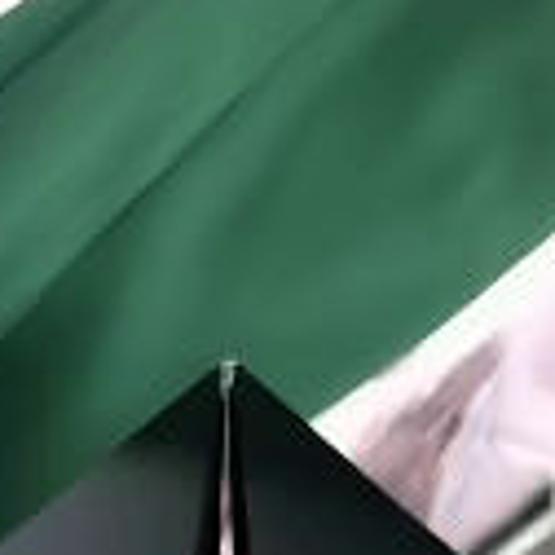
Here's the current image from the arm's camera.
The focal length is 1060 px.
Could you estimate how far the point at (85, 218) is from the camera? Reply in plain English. Roughly 25.0cm.
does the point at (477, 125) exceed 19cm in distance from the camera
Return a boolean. True
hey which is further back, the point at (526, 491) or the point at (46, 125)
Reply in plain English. The farther one is the point at (526, 491).
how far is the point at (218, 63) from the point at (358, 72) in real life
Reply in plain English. Just about 3.9cm.
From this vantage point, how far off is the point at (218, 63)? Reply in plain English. Maybe 24.6cm.
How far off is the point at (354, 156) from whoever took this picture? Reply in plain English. Around 27.7cm.
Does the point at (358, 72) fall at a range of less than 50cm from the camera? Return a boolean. True
